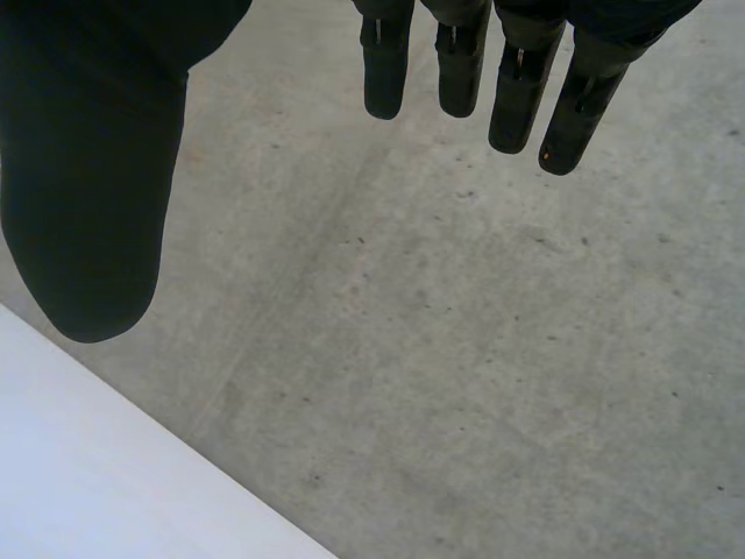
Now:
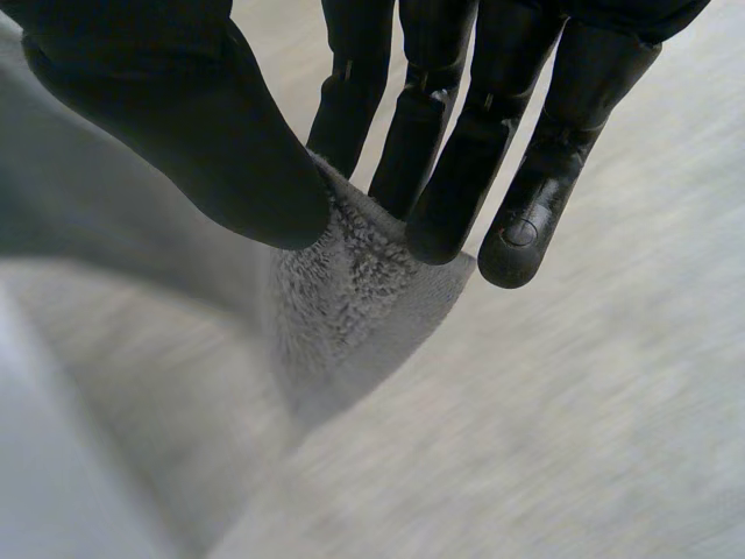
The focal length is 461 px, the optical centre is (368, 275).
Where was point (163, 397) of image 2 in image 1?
[284, 443]
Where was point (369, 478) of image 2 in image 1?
[468, 458]
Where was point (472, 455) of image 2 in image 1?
[545, 416]
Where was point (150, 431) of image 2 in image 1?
[283, 472]
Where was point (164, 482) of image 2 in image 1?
[308, 509]
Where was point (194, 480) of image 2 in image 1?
[331, 500]
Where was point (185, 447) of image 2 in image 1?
[315, 477]
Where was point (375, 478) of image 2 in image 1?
[473, 456]
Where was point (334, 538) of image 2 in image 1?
[456, 513]
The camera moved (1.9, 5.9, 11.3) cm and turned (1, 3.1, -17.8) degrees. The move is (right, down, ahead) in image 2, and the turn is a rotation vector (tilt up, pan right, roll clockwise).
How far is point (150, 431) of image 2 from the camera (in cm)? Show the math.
Match in image 1: (283, 472)
Lens distortion: small
Corrected for the turn = (283, 472) rotated by (-1, -3.1, 17.8) degrees = (198, 444)
Parallax in x = 198 - 150 = 48 px
Pixels from centre = 198 - 368 = -170 px
Depth = (focal length * move right - pixels from centre * move ahead) / parallax = (461 * 1.9 - (-170) * 11.3) / 48 = (875.9 - (-1921)) / 48 = 2796.9 / 48 = 58.3 cm
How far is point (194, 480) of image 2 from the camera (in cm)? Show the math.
Match in image 1: (331, 500)
Lens distortion: small
Corrected for the turn = (331, 500) rotated by (-1, -3.1, 17.8) degrees = (236, 486)
Parallax in x = 236 - 194 = 42 px
Pixels from centre = 236 - 368 = -132 px
Depth = (focal length * move right - pixels from centre * move ahead) / parallax = (461 * 1.9 - (-132) * 11.3) / 42 = (875.9 - (-1491.6)) / 42 = 2367.5 / 42 = 56.4 cm
